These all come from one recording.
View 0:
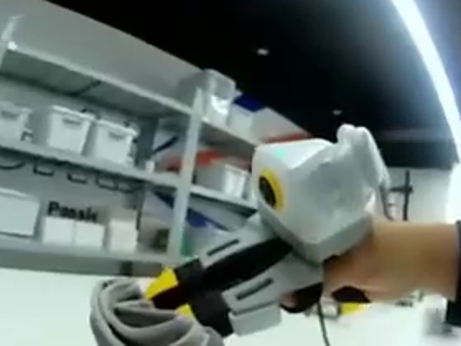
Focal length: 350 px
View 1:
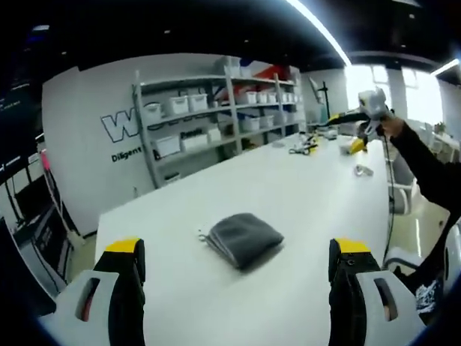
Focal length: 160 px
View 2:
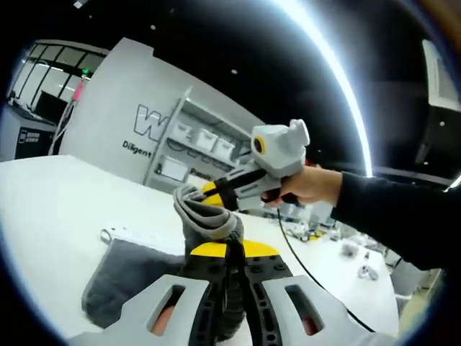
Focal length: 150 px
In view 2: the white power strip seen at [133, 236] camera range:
0.3 m
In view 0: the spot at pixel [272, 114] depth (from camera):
4.7 m
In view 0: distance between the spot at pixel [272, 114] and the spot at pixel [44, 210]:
3.2 m
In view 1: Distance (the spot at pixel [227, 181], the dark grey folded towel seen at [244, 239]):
0.6 m
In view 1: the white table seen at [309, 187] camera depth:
0.7 m
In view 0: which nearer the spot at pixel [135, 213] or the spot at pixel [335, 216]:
the spot at pixel [335, 216]
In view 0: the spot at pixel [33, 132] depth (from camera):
2.0 m
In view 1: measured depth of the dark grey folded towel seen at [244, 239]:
0.4 m
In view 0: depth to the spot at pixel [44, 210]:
2.4 m
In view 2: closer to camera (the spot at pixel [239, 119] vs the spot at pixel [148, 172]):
the spot at pixel [148, 172]
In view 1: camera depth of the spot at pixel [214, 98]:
3.0 m
